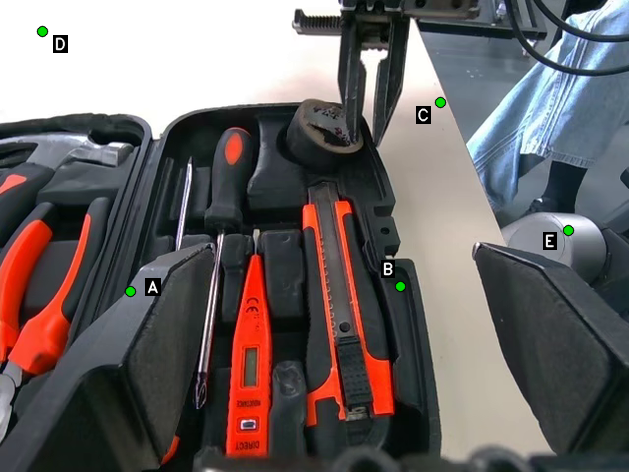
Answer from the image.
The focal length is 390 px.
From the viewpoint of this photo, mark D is 416 millimetres away.
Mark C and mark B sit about 210 millimetres from each other.
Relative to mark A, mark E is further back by 277 millimetres.
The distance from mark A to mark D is 490 millimetres.
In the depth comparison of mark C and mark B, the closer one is mark B.
